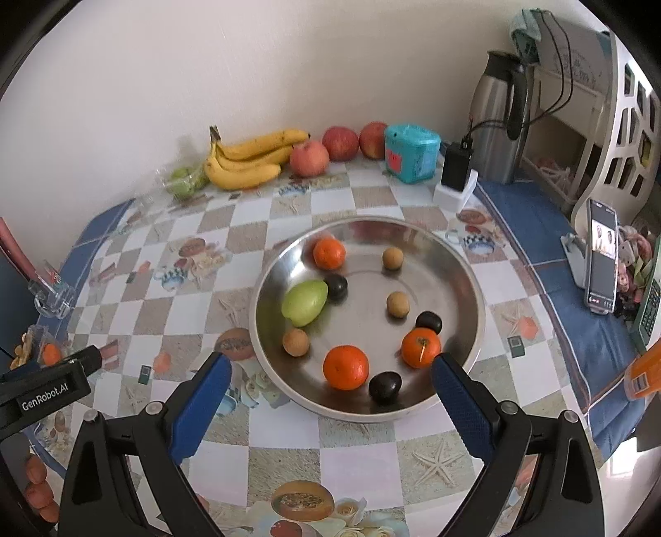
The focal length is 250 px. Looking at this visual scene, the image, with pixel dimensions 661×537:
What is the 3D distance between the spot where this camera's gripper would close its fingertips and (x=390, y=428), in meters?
0.121

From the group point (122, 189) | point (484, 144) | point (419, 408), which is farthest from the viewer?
point (122, 189)

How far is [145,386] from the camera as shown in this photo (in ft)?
0.751

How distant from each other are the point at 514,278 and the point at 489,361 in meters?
0.126

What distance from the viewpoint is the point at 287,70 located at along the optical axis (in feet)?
1.231

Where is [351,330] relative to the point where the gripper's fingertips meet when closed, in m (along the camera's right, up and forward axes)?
(0.021, -0.011, 0.126)

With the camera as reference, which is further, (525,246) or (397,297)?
(525,246)

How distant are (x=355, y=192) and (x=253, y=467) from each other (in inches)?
15.62

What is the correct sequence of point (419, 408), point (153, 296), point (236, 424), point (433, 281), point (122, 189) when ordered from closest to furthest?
point (419, 408), point (236, 424), point (433, 281), point (153, 296), point (122, 189)

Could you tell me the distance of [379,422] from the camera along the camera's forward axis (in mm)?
169

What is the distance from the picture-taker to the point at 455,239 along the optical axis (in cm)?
31.2

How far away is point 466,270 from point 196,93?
2.023 ft

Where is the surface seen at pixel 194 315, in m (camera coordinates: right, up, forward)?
(-0.170, -0.040, 0.285)

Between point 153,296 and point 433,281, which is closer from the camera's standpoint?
point 433,281

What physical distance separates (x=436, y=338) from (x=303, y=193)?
1.023 ft

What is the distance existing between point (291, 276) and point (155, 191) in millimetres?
396

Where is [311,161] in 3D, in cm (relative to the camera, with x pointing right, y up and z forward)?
(-3.1, 21.2, 40.2)

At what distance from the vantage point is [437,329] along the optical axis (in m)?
0.224

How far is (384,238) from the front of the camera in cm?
30.6

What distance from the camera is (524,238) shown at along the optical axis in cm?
30.2

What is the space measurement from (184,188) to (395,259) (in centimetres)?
43.8

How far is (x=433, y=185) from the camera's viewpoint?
0.395 metres

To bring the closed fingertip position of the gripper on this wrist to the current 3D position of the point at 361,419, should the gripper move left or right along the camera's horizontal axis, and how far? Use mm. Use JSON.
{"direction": "right", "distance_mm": 23}

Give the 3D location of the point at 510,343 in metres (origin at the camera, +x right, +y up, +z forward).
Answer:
(0.195, -0.065, 0.217)

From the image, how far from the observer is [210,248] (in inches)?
13.96

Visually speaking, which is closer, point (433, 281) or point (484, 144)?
point (433, 281)

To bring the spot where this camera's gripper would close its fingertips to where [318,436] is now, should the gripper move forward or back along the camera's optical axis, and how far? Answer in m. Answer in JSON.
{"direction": "forward", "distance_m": 0.065}
